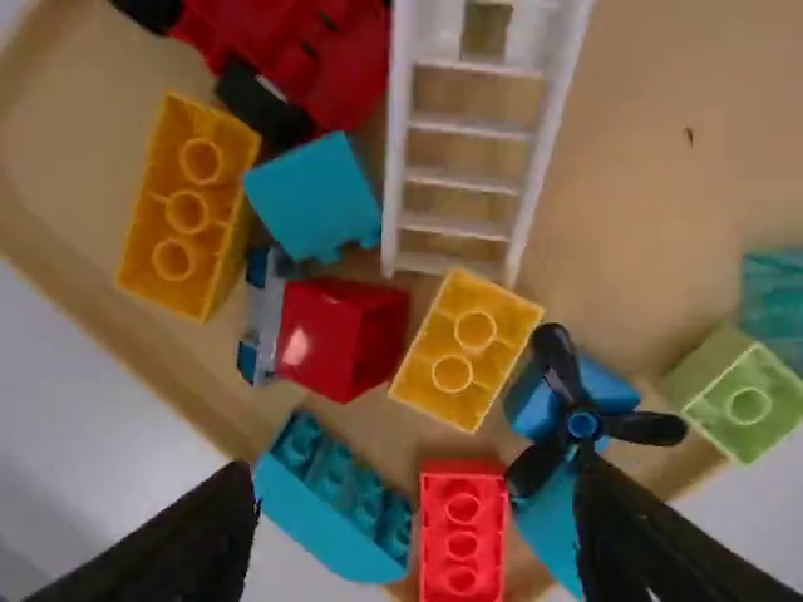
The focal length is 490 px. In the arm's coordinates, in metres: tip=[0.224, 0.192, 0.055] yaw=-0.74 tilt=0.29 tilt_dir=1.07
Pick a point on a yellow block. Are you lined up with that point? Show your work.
Yellow block: pixel (478, 325)
Where the gripper would land: (427, 378)
Offset right in the picture ~ 0.016 m
Offset up in the picture ~ 0.018 m
Picture right, in the arm's axes = (cos(yaw), sin(yaw)) = (cos(-0.74), sin(-0.74)) = (0.738, -0.674)
Picture up, in the arm's axes = (-sin(yaw), cos(yaw)) = (0.674, 0.738)
Move = offset right * picture right + offset up * picture up = 0.016 * (0.738, -0.674) + 0.018 * (0.674, 0.738) = (0.024, 0.002) m
Goal = tip + move = (0.224, 0.192) + (0.024, 0.002) = (0.248, 0.194) m
Distance to move = sqrt(0.024**2 + 0.002**2) = 0.024 m
Lined up (within 0.02 m)? 0.024 >= 0.02, so no
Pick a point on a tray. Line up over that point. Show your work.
Tray: pixel (675, 174)
Where the gripper would land: (427, 378)
Offset right in the picture ~ 0.081 m
Offset up in the picture ~ 0.064 m
Picture right, in the arm's axes = (cos(yaw), sin(yaw)) = (cos(-0.74), sin(-0.74)) = (0.738, -0.674)
Picture up, in the arm's axes = (-sin(yaw), cos(yaw)) = (0.674, 0.738)
Move = offset right * picture right + offset up * picture up = 0.081 * (0.738, -0.674) + 0.064 * (0.674, 0.738) = (0.103, -0.007) m
Goal = tip + move = (0.224, 0.192) + (0.103, -0.007) = (0.327, 0.185) m
Distance to move = sqrt(0.103**2 + (-0.007)**2) = 0.103 m
Lined up before the move (within 0.02 m)? 0.103 >= 0.02, so no
